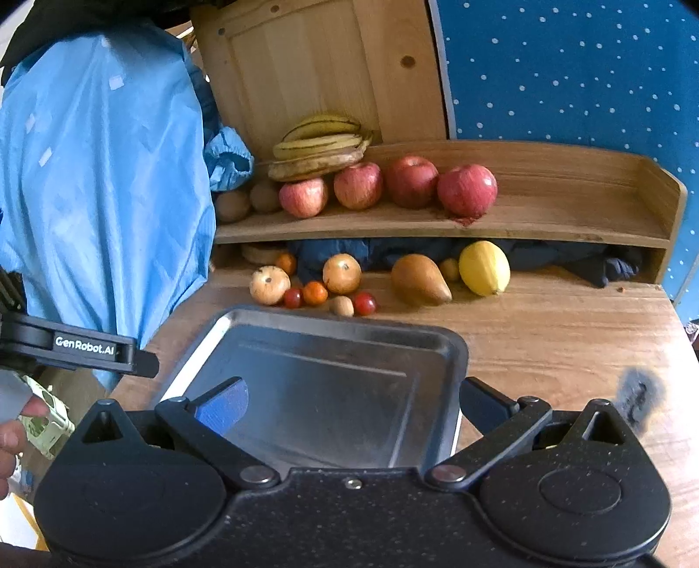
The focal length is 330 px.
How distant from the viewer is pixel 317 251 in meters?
0.408

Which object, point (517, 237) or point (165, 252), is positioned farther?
point (165, 252)

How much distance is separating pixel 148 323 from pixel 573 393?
50.3 cm

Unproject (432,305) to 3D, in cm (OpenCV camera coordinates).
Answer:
(8.2, 0.4, 33.4)

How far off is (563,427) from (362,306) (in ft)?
0.924

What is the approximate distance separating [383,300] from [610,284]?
283 mm

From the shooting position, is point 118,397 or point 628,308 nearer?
point 628,308

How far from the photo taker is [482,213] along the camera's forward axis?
0.341 metres

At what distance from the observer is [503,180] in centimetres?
37.4

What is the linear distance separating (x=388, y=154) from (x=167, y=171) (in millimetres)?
318

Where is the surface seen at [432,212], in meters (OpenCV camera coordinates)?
(0.093, -0.106, 0.372)

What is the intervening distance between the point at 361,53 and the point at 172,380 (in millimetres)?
454

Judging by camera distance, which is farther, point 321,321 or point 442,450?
point 321,321

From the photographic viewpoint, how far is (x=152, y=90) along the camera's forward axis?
33.2cm

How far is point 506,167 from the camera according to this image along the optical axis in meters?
0.363

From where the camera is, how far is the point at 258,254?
0.470 metres

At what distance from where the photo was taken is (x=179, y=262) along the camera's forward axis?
0.411 m

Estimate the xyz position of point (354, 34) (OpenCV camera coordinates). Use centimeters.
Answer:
(0.1, -33.7, 31.3)

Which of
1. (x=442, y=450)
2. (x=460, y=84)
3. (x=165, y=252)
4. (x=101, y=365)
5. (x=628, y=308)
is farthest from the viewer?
(x=165, y=252)

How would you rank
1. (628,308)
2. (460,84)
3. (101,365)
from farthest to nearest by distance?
(460,84) → (628,308) → (101,365)

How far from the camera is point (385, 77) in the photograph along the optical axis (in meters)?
0.343

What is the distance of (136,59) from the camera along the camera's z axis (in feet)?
0.951

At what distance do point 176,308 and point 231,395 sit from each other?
16.00 inches
